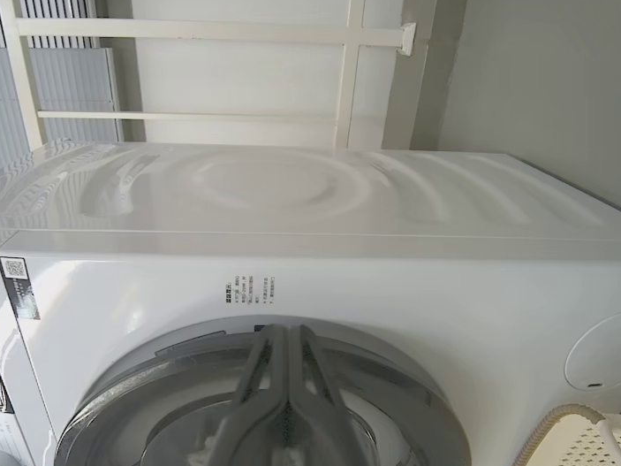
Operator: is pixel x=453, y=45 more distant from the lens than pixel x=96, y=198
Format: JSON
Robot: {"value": true}
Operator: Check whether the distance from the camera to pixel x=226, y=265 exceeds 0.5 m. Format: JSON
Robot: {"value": false}
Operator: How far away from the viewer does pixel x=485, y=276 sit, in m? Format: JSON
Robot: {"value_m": 0.402}
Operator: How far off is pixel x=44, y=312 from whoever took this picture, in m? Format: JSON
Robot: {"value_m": 0.375}
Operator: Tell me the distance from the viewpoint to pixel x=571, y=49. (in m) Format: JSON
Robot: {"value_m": 0.667}
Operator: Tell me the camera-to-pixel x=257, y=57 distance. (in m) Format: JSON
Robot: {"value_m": 1.052}
